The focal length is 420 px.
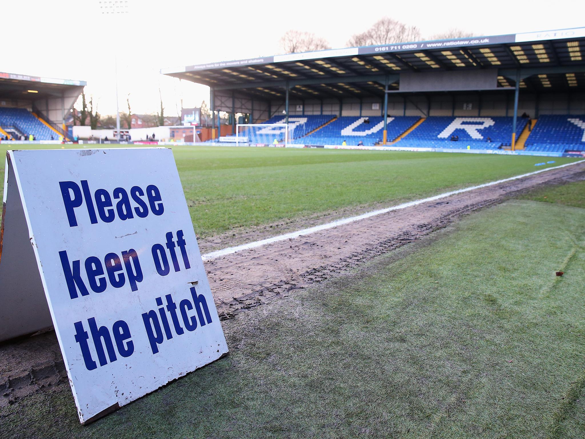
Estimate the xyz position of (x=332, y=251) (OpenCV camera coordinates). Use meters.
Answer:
(0.39, 0.32, 4.13)

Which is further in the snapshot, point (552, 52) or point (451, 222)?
point (552, 52)

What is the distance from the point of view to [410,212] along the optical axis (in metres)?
6.25

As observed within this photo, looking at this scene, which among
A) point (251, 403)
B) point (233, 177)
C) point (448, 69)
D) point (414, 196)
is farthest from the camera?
point (448, 69)

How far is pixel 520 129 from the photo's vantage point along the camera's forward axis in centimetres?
3706

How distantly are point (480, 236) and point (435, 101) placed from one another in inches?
1697

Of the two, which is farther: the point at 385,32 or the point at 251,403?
the point at 385,32

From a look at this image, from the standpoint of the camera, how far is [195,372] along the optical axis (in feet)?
6.63

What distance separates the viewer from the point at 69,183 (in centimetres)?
183

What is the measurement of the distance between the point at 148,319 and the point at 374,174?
11.0m

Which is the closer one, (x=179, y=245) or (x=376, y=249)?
(x=179, y=245)

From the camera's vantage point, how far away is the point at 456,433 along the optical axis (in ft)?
5.21

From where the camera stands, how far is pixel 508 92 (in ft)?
131

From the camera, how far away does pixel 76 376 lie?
64.2 inches

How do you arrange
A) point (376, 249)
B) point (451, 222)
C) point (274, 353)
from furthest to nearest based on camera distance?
1. point (451, 222)
2. point (376, 249)
3. point (274, 353)

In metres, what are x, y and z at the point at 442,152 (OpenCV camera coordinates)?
(11.76, -5.26, 32.72)

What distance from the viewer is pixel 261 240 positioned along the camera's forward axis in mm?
4434

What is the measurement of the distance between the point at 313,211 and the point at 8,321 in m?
4.41

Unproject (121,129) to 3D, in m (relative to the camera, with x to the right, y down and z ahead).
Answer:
(-23.94, -12.62, 58.38)

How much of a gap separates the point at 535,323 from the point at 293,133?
4598cm

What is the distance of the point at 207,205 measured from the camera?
6.48 m

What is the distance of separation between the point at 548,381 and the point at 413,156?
2389 cm

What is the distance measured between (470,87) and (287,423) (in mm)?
38167
